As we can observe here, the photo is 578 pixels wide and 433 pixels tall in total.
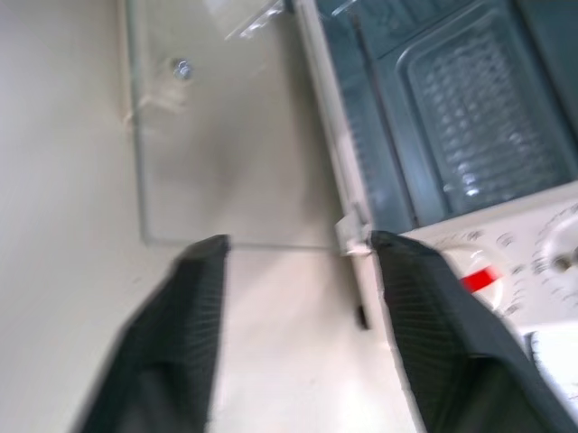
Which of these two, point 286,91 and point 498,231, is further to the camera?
point 286,91

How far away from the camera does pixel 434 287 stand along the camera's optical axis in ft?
0.220

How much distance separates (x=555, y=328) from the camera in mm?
177

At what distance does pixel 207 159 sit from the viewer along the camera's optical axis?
210mm

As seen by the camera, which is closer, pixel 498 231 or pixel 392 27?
pixel 498 231

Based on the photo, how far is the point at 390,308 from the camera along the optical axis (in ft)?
0.279

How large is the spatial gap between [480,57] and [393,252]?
36.8 centimetres

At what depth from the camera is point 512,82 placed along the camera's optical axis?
1.122 feet

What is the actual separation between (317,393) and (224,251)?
0.151 meters

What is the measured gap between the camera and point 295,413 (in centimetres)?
18.6

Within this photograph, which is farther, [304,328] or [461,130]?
[461,130]

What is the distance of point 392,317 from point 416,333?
13 millimetres

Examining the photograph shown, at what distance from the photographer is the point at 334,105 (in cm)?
24.0

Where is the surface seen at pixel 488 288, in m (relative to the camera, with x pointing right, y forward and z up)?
(0.105, 0.182, -0.037)

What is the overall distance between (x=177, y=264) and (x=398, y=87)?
1.240 ft

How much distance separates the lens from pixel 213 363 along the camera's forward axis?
7.4 centimetres

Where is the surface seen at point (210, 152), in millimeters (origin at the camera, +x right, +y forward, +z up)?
(-44, 216, 39)

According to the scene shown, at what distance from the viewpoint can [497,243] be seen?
7.45 inches

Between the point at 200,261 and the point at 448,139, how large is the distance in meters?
0.356

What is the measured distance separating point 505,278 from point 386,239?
0.433ft

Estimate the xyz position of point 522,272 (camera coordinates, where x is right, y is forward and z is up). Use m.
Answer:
(0.123, 0.182, -0.029)
